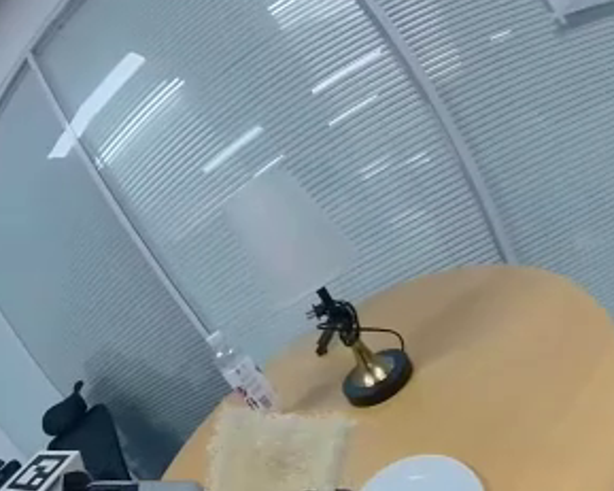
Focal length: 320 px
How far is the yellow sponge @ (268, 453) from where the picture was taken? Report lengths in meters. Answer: 0.11 m
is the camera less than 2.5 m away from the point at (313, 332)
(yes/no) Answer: Yes
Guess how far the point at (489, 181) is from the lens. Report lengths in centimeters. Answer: 95 cm
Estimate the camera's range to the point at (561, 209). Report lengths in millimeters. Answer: 909 mm
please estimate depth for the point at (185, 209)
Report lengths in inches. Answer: 46 in
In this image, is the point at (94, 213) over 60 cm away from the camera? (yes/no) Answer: Yes
